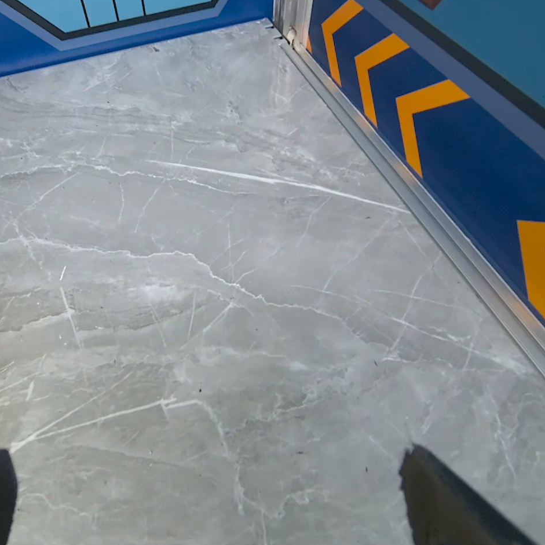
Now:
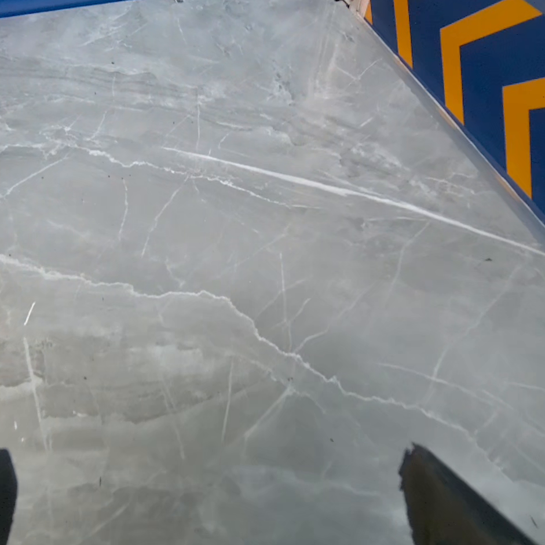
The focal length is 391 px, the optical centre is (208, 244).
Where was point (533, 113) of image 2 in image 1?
[414, 115]
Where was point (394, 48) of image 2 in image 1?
[327, 71]
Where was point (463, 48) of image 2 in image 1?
[370, 71]
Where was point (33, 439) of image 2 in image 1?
[72, 343]
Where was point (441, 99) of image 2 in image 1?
[360, 107]
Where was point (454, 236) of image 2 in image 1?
[347, 204]
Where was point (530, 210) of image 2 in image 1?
[416, 181]
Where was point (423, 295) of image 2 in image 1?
[322, 242]
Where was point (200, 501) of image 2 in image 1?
[175, 367]
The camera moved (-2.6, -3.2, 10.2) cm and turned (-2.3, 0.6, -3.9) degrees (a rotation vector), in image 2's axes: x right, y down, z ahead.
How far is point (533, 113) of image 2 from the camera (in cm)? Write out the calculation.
Same point in image 1: (414, 115)
Lens distortion: small, but non-square pixels can throw off triangulation
Estimated depth ≈ 27.9 cm
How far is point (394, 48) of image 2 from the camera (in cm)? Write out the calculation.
Same point in image 1: (327, 71)
Lens distortion: small, but non-square pixels can throw off triangulation
Estimated depth ≈ 40.9 cm
